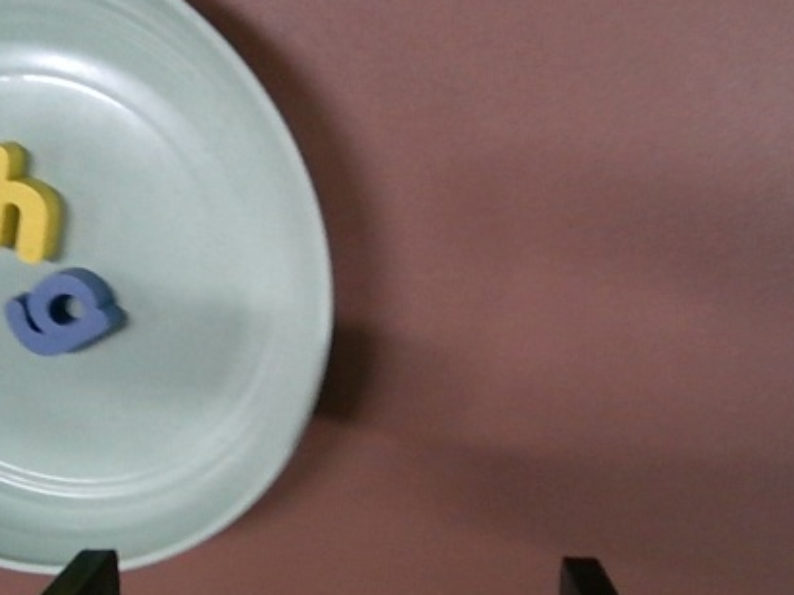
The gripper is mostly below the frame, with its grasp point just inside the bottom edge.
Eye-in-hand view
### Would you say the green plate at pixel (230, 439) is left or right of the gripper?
left

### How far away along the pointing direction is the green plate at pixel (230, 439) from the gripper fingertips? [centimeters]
8.0

